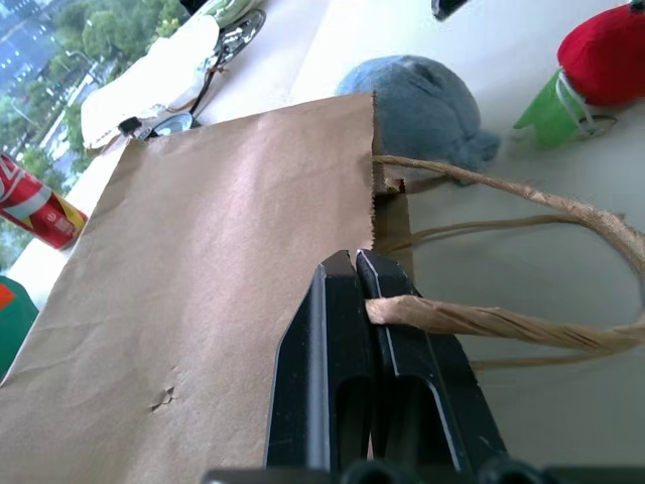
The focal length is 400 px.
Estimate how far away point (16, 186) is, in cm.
40.8
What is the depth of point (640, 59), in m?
0.171
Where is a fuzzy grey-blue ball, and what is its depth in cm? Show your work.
Location: (428, 106)
Opposite edges: (377, 57), (458, 166)
Apparent size = √((458 − 377)² + (166 − 57)²) = 136 px
Actual size ≈ 7.6 cm
Depth = focal length × actual size / apparent size = 400 × 7.6 / 136 = 22.4 cm
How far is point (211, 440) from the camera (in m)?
0.107
